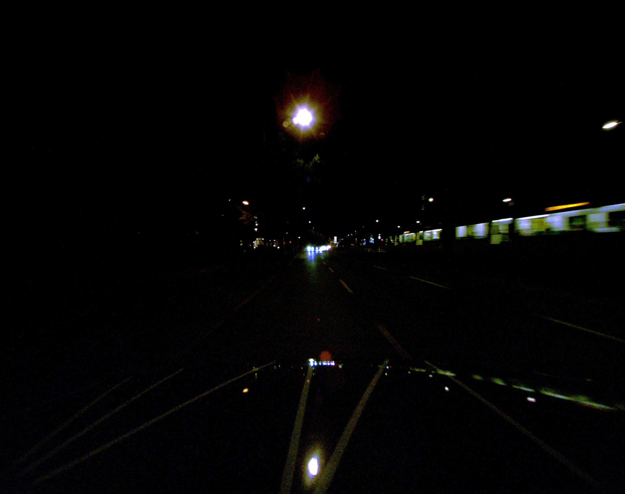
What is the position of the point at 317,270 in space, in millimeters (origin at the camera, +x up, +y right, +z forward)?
(-1496, 249, 15967)

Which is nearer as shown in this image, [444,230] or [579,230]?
[579,230]

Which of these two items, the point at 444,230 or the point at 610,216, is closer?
the point at 610,216

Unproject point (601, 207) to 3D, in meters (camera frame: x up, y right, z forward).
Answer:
(1.75, 11.90, 9.08)

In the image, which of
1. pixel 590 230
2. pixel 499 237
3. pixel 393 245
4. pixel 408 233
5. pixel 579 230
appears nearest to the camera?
pixel 590 230

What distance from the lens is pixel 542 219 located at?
13426mm

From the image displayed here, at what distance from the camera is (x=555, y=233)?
10.8 metres

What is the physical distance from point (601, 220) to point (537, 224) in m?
5.76

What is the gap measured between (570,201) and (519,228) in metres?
2.56

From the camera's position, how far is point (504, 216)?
13825mm

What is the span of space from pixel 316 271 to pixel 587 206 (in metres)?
13.4

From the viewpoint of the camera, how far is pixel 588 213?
36.8 ft

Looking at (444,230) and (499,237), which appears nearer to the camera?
(499,237)

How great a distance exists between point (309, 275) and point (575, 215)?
48.9ft

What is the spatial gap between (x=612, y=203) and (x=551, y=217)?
418 cm

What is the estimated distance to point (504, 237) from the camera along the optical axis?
1367 cm

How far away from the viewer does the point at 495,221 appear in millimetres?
14503

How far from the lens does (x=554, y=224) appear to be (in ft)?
35.5

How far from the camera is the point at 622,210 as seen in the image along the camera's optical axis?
1006cm

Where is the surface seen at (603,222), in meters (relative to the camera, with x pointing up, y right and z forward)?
(1.34, 14.31, 10.83)

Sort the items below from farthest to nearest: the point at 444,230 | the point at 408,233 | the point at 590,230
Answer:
1. the point at 408,233
2. the point at 444,230
3. the point at 590,230

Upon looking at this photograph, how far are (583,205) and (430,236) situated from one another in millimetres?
13956

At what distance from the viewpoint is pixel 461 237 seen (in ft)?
59.5
